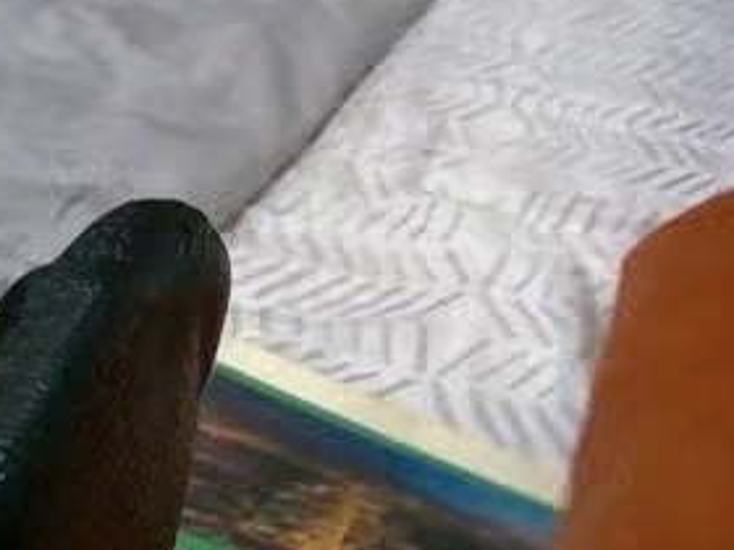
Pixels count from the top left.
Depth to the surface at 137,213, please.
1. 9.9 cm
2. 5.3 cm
1.
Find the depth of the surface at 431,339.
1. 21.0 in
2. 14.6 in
1.
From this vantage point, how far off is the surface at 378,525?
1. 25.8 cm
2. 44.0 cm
2.
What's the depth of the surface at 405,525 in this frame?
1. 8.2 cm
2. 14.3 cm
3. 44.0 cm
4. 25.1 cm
3.
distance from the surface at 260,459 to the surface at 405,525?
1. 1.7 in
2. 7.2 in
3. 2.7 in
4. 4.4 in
3.
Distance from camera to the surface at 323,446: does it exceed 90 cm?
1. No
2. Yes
1.
